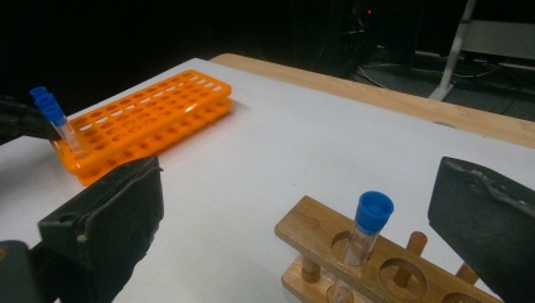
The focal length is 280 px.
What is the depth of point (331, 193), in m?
0.302
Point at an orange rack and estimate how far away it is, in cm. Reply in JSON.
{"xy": [130, 128], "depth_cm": 36.4}
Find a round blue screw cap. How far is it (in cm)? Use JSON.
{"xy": [376, 205], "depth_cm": 13.9}
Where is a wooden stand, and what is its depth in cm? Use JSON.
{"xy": [398, 278], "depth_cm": 20.1}
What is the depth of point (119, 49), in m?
1.081
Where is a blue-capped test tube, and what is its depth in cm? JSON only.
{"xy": [47, 104], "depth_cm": 29.2}
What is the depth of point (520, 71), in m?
1.662
